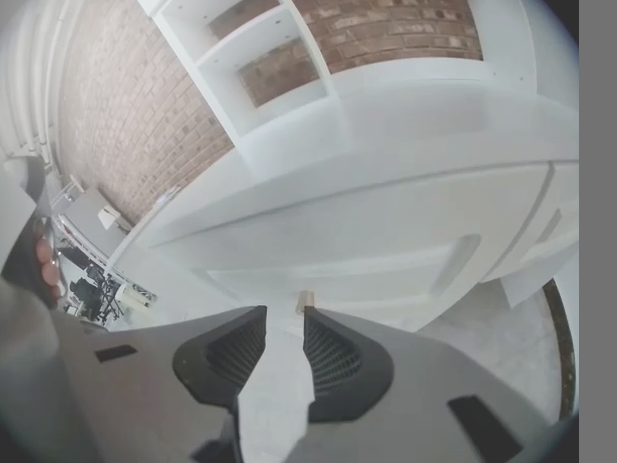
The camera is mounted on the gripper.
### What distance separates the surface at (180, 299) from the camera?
26.6 inches

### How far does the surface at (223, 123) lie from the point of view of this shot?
13.4 inches

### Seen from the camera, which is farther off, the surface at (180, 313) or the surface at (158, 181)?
the surface at (180, 313)

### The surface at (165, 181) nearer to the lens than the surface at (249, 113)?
no

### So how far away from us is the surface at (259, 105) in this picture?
20.3 inches

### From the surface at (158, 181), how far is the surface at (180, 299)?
34.9 inches

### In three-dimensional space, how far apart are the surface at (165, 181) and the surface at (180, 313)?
43.4 inches

